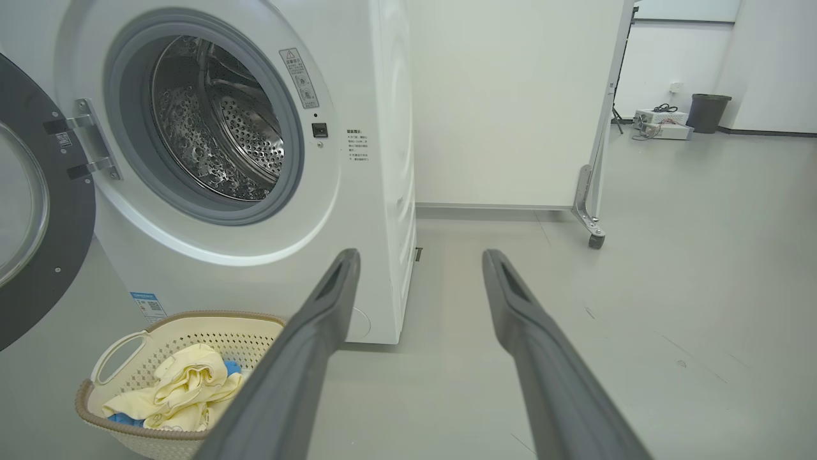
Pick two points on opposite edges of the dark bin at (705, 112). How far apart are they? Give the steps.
True size ~ 23.6 cm
Opposite edges: (690, 110), (721, 116)
Size in the image = sqrt((721 - 690)**2 + (116 - 110)**2) = 32 px
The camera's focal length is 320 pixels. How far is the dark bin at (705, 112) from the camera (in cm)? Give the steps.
Depth = focal length * true size / size in the image = 320 * 23.6 / 32 = 236.0 cm
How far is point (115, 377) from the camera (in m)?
0.504
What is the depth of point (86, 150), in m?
0.507
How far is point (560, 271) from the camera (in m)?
0.949
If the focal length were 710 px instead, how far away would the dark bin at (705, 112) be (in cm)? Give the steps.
Depth = focal length * true size / size in the image = 710 * 23.6 / 32 = 523.6 cm
